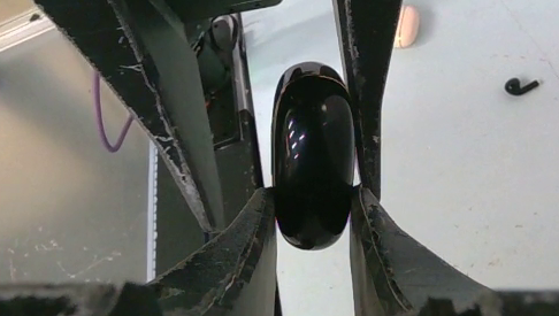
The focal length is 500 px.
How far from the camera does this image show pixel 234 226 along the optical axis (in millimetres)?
111

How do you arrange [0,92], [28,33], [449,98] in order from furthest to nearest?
1. [28,33]
2. [0,92]
3. [449,98]

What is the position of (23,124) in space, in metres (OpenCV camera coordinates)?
(-0.364, -0.049, 0.733)

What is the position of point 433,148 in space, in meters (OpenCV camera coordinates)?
(0.148, -0.009, 0.467)

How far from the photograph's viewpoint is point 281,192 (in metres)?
0.136

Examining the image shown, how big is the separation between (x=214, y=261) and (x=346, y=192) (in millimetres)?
54

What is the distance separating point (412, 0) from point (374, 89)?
475mm

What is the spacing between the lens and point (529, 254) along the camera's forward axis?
15.32 inches

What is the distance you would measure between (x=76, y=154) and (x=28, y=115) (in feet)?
0.472

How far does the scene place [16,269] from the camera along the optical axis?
1.965ft

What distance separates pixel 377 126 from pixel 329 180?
2.9 centimetres

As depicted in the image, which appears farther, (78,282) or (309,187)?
(78,282)

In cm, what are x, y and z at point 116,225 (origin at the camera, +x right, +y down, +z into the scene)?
(-18.1, 7.5, 57.2)

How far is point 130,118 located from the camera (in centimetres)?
64.7

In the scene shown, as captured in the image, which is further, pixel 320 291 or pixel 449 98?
pixel 449 98

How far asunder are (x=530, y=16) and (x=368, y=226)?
19.07 inches

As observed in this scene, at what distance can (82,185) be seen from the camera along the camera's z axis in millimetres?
625

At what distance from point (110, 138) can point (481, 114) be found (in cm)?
44.8

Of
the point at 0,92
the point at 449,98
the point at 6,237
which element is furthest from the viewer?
the point at 0,92

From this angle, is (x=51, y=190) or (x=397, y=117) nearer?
(x=397, y=117)

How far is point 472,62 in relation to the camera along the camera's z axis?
1.621 feet

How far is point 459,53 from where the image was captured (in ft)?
1.663

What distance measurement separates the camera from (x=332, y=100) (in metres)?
0.133
